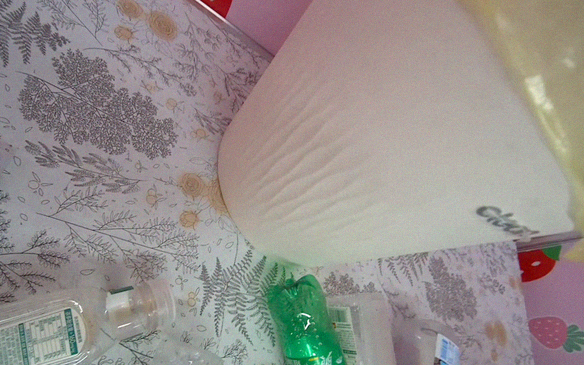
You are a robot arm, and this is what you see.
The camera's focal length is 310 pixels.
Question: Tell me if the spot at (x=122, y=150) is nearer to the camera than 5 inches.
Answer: No

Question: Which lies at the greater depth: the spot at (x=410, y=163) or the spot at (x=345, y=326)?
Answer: I think the spot at (x=345, y=326).

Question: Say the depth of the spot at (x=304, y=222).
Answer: Roughly 11.1 inches.

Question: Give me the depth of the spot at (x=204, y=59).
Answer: The depth is 16.4 inches.

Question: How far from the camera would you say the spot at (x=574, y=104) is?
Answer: About 5.9 inches from the camera.

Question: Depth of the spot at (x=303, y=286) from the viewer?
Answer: I'd say 12.8 inches.

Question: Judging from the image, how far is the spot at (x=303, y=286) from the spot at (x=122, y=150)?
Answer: Roughly 9.3 inches in a straight line.

